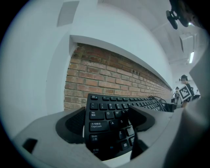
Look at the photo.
[INFO] point (64, 51) to the keyboard near (111, 116) dist: 0.475 meters
[INFO] shallower of the keyboard near (111, 116) and point (92, 76): the keyboard near (111, 116)
[INFO] point (125, 98) distance from viewpoint: 0.120 meters
[INFO] distance from camera to point (147, 103): 0.128 meters
[INFO] spatial distance point (147, 103) to point (111, 46): 0.468 meters
[INFO] Euclidean distance point (65, 68) to point (125, 98): 0.477 meters
